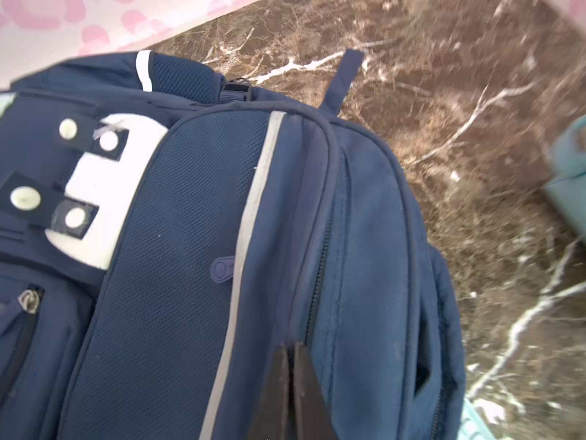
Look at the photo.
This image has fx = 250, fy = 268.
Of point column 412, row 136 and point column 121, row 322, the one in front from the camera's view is point column 121, row 322.
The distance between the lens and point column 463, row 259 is ten inches.
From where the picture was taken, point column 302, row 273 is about four inches away.
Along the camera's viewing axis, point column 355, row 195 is five inches out.
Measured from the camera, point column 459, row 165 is eleven inches away.
